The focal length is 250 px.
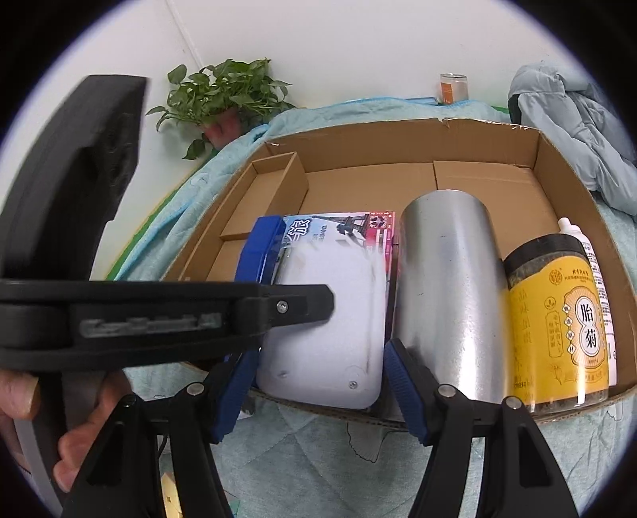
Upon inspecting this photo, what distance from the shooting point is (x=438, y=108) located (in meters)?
0.497

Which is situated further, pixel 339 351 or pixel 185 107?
pixel 185 107

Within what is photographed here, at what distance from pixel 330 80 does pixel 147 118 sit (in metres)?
0.640

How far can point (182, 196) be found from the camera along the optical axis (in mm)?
470

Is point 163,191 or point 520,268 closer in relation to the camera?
point 520,268

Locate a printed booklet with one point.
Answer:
(342, 227)

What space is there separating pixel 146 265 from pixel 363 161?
0.430 metres

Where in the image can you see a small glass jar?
(452, 88)

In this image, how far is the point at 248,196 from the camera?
32.9 centimetres

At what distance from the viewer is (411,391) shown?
77mm

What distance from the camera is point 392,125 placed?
0.304 metres

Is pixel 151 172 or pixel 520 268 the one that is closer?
pixel 520 268

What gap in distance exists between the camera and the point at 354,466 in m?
0.147

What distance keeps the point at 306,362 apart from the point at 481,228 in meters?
0.139

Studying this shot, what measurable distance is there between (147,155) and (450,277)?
0.899 m

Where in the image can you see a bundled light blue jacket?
(577,132)

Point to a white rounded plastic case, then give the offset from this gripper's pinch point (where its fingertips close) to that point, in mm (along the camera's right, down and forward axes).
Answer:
(330, 327), offset (4, -8, 4)

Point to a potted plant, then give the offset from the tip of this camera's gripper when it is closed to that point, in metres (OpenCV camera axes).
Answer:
(222, 100), offset (-0.288, -0.552, 0.409)

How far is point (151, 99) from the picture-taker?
52.1 cm

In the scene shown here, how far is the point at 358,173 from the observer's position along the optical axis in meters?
0.361

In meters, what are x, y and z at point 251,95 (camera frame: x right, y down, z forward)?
(-0.231, -0.600, 0.626)

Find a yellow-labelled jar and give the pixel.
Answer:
(561, 327)

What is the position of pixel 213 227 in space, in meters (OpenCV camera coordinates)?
(-0.137, -0.062, 0.287)
